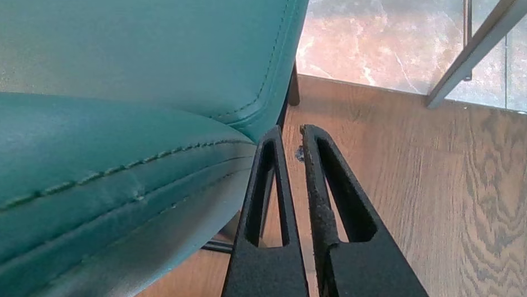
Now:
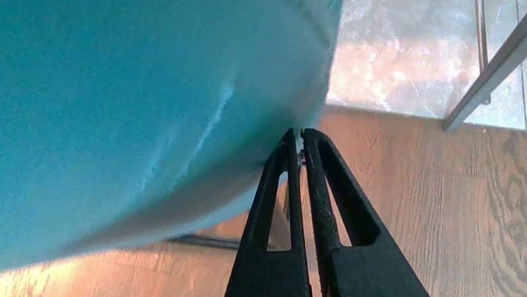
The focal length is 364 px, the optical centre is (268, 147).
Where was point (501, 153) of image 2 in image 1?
[480, 130]
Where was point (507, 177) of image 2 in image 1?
[483, 154]
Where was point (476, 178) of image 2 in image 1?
[454, 154]
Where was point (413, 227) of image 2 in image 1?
[390, 200]
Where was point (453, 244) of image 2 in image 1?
[427, 217]
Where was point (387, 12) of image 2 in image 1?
out of view
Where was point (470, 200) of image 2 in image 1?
[446, 175]
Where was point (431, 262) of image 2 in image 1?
[405, 233]
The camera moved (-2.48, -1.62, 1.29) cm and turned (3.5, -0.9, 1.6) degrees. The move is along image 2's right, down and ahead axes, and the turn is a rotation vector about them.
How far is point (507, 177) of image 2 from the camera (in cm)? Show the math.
Match in image 1: (483, 154)
Lens distortion: small
Without the rotation = (483, 154) rotated by (-3.5, 0.9, -1.6) degrees = (492, 170)
Parallax in x = 492 - 507 = -15 px
Pixels from centre = 492 - 268 = 224 px
Depth = (focal length × move right - pixels from centre × move ahead) / parallax = (364 × (-2.48) - 224 × 1.29) / (-15) = (-902.72 - 288.96) / (-15) = -1191.68 / (-15) = 79.4 cm
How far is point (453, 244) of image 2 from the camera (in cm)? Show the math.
Match in image 1: (427, 217)
Lens distortion: small
Without the rotation = (427, 217) rotated by (-3.5, 0.9, -1.6) degrees = (438, 236)
Parallax in x = 438 - 453 = -15 px
Pixels from centre = 438 - 268 = 170 px
Depth = (focal length × move right - pixels from centre × move ahead) / parallax = (364 × (-2.48) - 170 × 1.29) / (-15) = (-902.72 - 219.3) / (-15) = -1122.02 / (-15) = 74.8 cm
